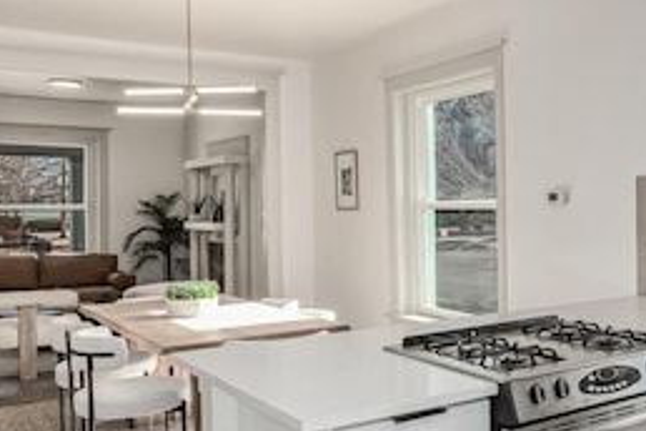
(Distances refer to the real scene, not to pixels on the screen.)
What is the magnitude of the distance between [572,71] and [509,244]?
1.07m

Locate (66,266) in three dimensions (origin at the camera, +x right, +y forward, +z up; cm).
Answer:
(-262, 924, -52)

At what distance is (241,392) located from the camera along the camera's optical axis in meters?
2.03

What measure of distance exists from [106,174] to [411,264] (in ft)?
18.4

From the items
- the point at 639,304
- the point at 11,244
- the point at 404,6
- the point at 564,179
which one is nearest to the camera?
the point at 639,304

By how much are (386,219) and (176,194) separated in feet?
17.2

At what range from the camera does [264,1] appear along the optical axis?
15.3ft

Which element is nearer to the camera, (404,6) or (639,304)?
(639,304)

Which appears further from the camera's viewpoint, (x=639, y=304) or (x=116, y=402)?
(x=116, y=402)

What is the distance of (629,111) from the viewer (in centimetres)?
343

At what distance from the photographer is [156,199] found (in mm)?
10234

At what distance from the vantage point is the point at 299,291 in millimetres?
6719

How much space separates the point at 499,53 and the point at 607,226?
4.19ft

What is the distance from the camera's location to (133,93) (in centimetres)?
488

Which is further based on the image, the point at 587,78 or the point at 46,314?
the point at 46,314

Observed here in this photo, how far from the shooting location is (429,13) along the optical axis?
493cm

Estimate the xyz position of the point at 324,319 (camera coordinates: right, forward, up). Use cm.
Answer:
(3, 427, -54)

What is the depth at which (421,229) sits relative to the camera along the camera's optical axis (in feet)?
17.5

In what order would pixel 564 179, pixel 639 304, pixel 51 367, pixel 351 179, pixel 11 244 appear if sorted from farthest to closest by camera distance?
pixel 11 244
pixel 51 367
pixel 351 179
pixel 564 179
pixel 639 304

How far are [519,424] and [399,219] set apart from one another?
350cm

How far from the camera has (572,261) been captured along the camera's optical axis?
3840 millimetres

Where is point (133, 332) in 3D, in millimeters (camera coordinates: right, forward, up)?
(-886, 4220, -564)

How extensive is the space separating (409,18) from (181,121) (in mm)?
5642
